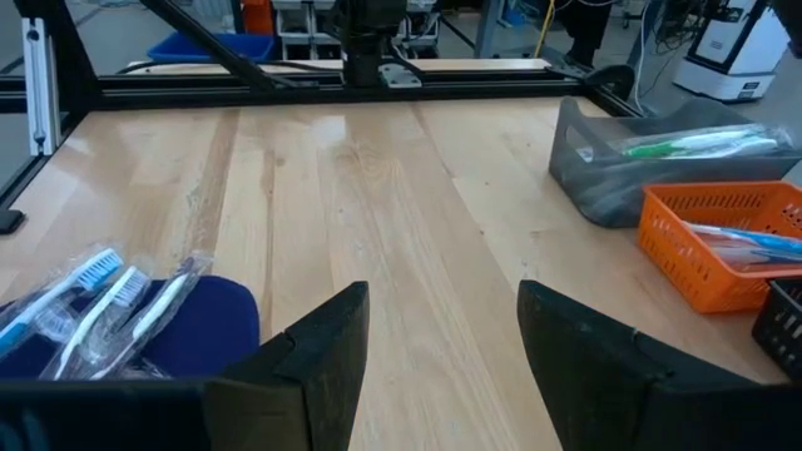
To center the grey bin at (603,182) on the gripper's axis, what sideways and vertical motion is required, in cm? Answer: The sideways and vertical offset from the gripper's axis to the grey bin at (603,182) is 17.7 cm to the right and 3.8 cm down.
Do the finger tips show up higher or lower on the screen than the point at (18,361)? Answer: The finger tips are higher in the photo.
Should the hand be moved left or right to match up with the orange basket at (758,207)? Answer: It's right for the orange basket at (758,207).
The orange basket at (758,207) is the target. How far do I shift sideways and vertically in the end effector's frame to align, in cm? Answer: It's 32.8 cm to the right and 6.1 cm down in the gripper's frame.
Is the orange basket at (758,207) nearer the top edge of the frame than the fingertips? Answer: Yes.
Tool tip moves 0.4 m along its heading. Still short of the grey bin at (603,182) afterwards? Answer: No.
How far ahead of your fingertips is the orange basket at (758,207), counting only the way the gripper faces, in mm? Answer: The orange basket at (758,207): 270 mm.
